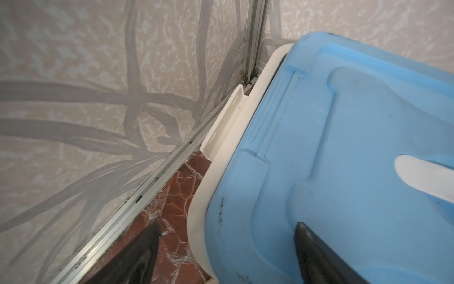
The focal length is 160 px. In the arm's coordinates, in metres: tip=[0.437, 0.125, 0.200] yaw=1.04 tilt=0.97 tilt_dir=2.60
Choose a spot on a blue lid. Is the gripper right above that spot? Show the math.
Blue lid: at (355, 105)
Going straight down, the gripper lands at: (224, 233)
Gap right in the image ≈ 0.112 m
Gap up in the image ≈ 0.089 m
Image right, in the arm's axes = (cos(yaw), sin(yaw)) = (cos(1.04), sin(1.04)) = (0.506, 0.862)
Image up, in the arm's axes = (-sin(yaw), cos(yaw)) = (-0.862, 0.506)
Move = gap right · image right + gap up · image up = 0.112 · (0.506, 0.862) + 0.089 · (-0.862, 0.506) = (-0.020, 0.142) m
New position = tip + move = (0.437, 0.125) + (-0.020, 0.142) = (0.417, 0.267) m
Length of the move = √((-0.020)² + 0.142²) = 0.143 m
Lined up (within 0.02 m)? 0.143 ≥ 0.02, so no
